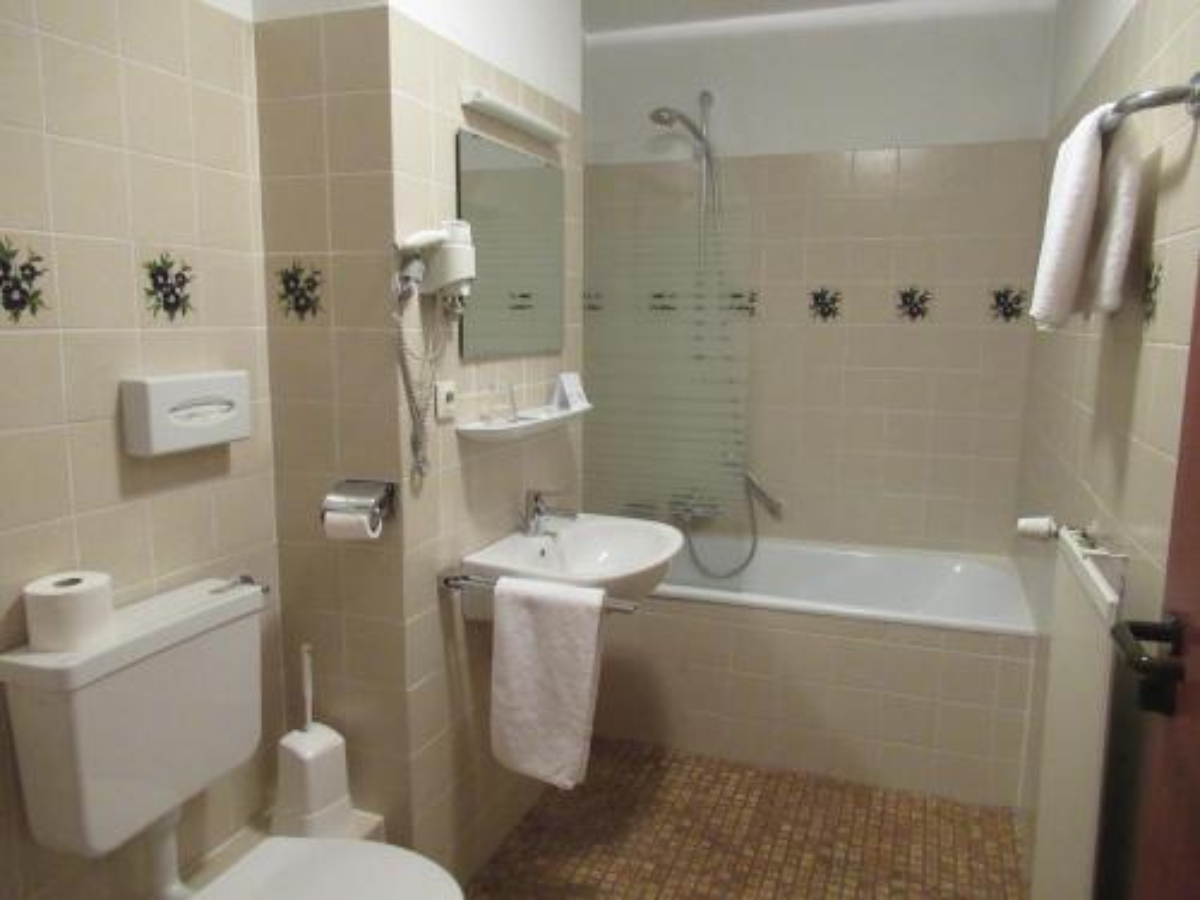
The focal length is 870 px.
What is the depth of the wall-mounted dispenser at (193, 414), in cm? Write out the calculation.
Endpoints: (119, 420), (251, 407)
Physical size ≈ 25.1 cm
Size in pixels = √((251 − 119)² + (420 − 407)²) = 133 px
Depth = focal length × physical size / size in pixels = 870 × 25.1 / 133 = 164.2 cm
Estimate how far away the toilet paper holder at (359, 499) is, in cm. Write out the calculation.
Endpoints: (325, 493), (394, 507)
Physical size ≈ 15.0 cm
Size in pixels = √((394 − 325)² + (507 − 493)²) = 70 px
Depth = focal length × physical size / size in pixels = 870 × 15.0 / 70 = 186.4 cm
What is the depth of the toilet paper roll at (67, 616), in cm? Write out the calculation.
Endpoints: (24, 609), (114, 609)
Physical size ≈ 14.5 cm
Size in pixels = 114 − 24 = 90 px
Depth = focal length × physical size / size in pixels = 870 × 14.5 / 90 = 140.2 cm
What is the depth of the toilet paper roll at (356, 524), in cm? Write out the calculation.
Endpoints: (322, 525), (382, 528)
Physical size ≈ 12.5 cm
Size in pixels = √((382 − 322)² + (528 − 525)²) = 60 px
Depth = focal length × physical size / size in pixels = 870 × 12.5 / 60 = 181.2 cm
